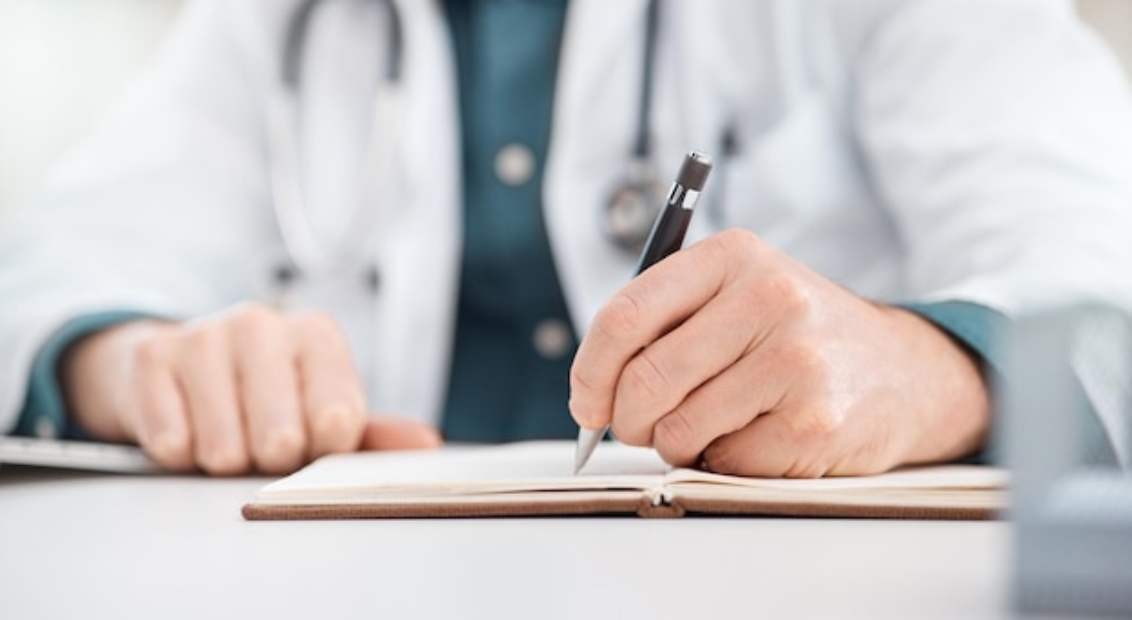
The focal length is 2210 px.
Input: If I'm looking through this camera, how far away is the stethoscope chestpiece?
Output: Around 1.26 m
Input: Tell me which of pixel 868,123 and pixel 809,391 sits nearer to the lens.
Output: Pixel 809,391
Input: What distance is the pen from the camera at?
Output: Around 0.84 m
